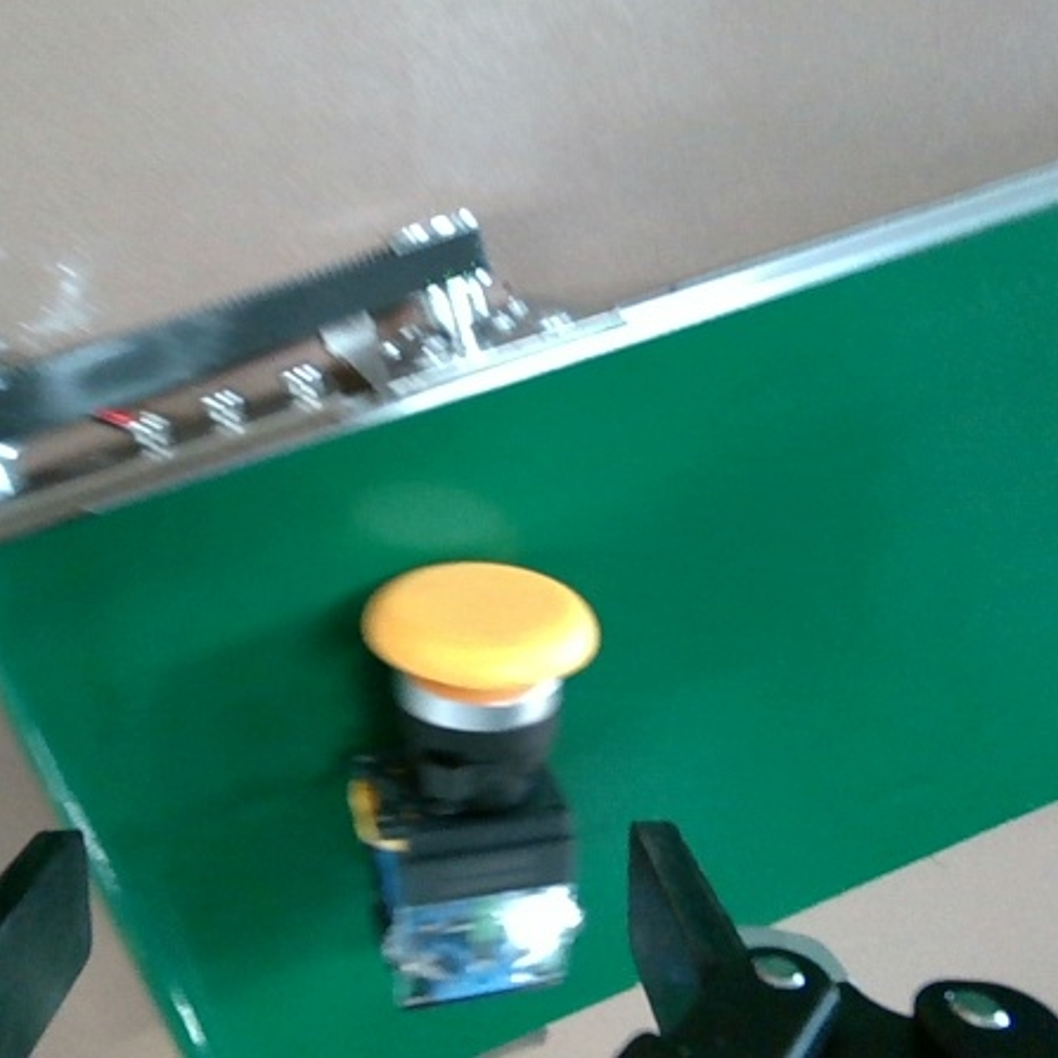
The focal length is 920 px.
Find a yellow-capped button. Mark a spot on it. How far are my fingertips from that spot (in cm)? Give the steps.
Where the fingertips would meet: at (364, 846), depth ≈ 16.4 cm
Yellow-capped button: at (474, 630), depth ≈ 16.5 cm
Ahead = object depth - fingertip depth = 16.5 - 16.4 = 0.1 cm
Right of the fingertips ≈ 2.0 cm
Down from the fingertips ≈ -3.9 cm
Distance = √(ahead² + right² + down²) = √(0.1² + 2.0² + (-3.9)²) = 4.4 cm
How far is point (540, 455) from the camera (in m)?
0.17
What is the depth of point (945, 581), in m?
0.20
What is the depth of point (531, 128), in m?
0.22
